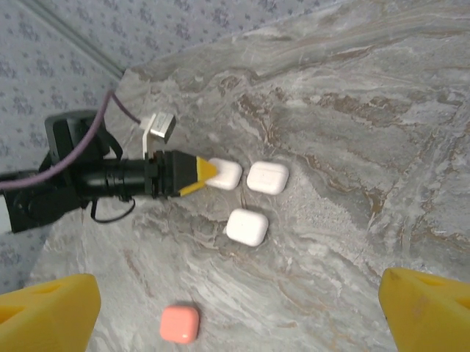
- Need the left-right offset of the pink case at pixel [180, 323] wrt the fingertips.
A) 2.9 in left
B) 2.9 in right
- A)
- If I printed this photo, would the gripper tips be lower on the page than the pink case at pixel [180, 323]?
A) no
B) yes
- A)
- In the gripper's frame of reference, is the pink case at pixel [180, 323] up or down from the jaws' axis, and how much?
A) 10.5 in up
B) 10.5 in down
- B)
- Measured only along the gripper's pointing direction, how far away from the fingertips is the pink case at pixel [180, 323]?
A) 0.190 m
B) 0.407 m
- A)
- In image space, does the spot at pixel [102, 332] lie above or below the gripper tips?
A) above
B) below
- B)
